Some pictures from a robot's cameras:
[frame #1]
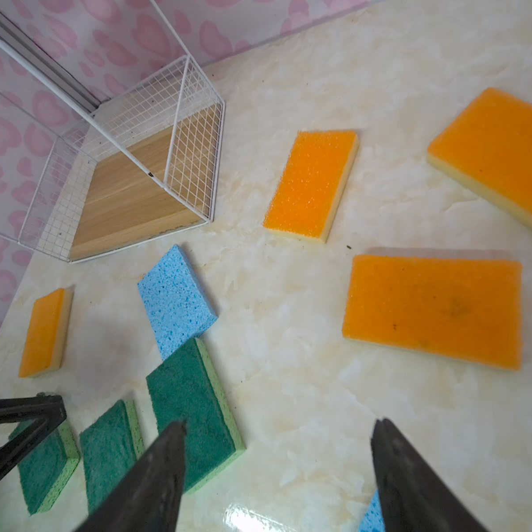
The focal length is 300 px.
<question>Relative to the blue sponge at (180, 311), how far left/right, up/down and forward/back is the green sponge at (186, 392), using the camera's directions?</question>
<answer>0.022 m to the right, 0.068 m down and 0.050 m back.</answer>
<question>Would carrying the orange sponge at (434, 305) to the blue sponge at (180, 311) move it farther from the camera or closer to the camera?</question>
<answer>Farther.</answer>
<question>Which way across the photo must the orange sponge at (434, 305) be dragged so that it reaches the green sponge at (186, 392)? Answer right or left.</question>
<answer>Left.</answer>
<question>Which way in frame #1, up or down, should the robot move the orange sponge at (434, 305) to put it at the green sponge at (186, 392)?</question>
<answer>Down.</answer>
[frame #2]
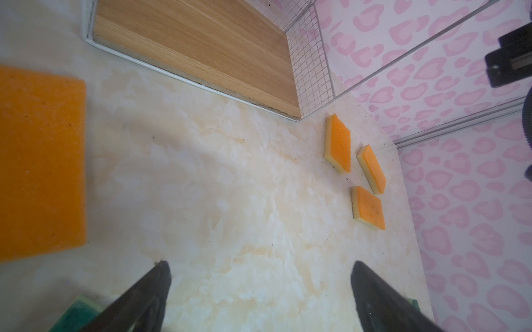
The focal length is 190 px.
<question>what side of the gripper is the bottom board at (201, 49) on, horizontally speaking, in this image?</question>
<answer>Left.</answer>
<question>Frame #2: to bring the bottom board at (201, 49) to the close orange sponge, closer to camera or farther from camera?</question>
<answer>Closer.</answer>
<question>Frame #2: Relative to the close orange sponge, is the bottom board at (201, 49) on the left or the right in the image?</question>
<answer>Right.</answer>
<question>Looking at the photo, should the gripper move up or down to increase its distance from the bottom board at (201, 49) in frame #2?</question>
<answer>Down.</answer>
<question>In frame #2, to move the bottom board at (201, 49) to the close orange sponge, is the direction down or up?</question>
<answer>Down.</answer>
